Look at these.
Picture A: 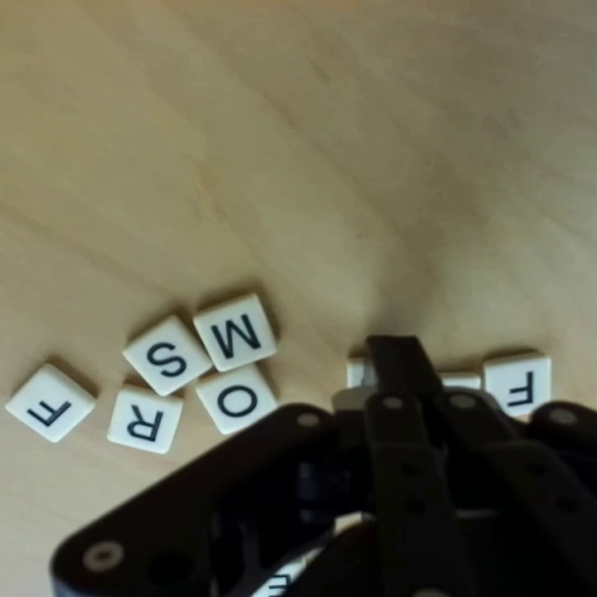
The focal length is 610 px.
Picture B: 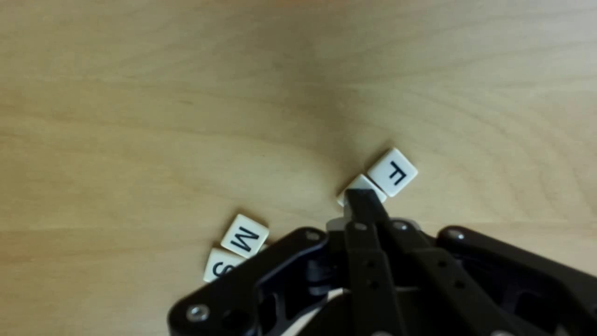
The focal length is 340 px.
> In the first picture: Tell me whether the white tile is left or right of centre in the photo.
left
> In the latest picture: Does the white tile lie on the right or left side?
right
